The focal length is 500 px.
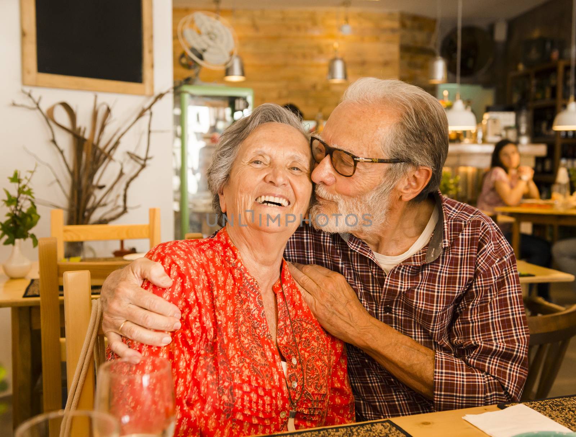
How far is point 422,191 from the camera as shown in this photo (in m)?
1.67

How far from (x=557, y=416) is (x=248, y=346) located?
0.70m

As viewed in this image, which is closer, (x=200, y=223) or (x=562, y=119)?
(x=200, y=223)

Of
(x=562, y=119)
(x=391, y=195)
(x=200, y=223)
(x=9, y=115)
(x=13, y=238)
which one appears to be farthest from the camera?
(x=562, y=119)

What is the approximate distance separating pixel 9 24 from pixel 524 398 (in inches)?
144

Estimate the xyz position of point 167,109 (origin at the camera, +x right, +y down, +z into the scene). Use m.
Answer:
(-0.91, -0.82, 3.74)

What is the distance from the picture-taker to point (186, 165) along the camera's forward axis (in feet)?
16.2

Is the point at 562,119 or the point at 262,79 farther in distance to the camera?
the point at 262,79

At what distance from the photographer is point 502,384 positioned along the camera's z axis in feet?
4.44

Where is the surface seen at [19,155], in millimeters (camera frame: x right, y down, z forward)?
(-1763, -412, 3258)

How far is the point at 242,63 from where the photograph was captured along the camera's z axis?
6.12 m

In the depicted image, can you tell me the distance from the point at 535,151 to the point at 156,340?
781 cm

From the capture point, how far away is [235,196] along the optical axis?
1424 millimetres

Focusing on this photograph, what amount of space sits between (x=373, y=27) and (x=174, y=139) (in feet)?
14.1

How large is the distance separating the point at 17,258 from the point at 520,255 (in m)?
5.04

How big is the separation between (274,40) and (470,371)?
6.99m

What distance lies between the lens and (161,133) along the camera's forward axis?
147 inches

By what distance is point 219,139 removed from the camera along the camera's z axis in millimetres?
1521

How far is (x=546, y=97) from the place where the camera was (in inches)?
322

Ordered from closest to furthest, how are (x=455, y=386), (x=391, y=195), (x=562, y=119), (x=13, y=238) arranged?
1. (x=455, y=386)
2. (x=391, y=195)
3. (x=13, y=238)
4. (x=562, y=119)

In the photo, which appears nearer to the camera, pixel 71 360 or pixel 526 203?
pixel 71 360

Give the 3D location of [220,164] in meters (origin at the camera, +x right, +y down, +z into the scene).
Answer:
(-0.20, -0.16, 1.49)

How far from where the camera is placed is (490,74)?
30.9 ft
